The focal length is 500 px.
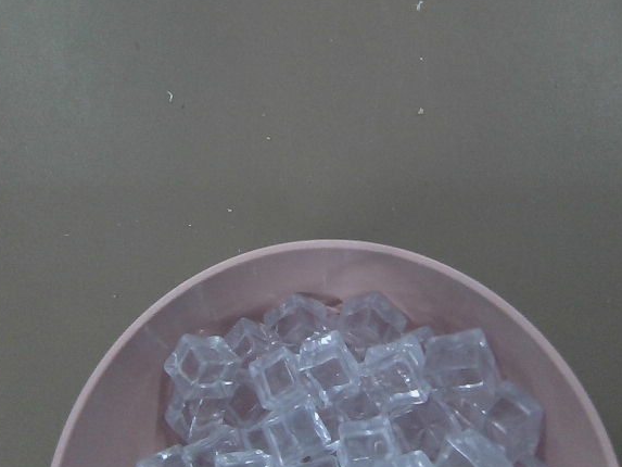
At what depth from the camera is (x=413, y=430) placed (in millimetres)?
207

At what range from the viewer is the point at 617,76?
29.6cm

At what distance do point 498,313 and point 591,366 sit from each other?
11.6 centimetres

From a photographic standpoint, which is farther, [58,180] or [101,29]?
[101,29]

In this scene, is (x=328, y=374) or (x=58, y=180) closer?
(x=328, y=374)

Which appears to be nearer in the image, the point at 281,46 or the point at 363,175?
the point at 363,175

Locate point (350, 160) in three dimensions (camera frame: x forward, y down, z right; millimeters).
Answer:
(298, -43, 23)

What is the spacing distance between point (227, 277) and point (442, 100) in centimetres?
18.1

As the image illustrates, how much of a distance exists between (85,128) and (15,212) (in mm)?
66

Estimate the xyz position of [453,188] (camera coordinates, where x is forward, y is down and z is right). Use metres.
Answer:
(0.290, -0.026, 0.082)

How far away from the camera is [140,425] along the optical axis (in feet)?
0.706

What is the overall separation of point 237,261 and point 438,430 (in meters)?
0.107

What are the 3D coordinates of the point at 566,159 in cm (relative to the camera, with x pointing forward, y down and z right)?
(28.8, -4.2, 14.6)

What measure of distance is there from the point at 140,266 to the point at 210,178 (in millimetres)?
65

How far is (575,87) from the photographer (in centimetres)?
29.7

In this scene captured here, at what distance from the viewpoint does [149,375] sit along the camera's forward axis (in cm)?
21.0

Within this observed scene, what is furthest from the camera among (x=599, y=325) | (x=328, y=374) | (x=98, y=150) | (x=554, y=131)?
(x=98, y=150)

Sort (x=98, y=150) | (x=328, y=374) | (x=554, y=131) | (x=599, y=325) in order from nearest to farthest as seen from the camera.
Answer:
(x=328, y=374) → (x=599, y=325) → (x=554, y=131) → (x=98, y=150)

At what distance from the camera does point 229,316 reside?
224 mm

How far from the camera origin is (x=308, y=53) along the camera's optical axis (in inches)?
12.43

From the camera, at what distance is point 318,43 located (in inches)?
12.47

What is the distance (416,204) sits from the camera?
290mm

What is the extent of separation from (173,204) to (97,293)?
0.220ft
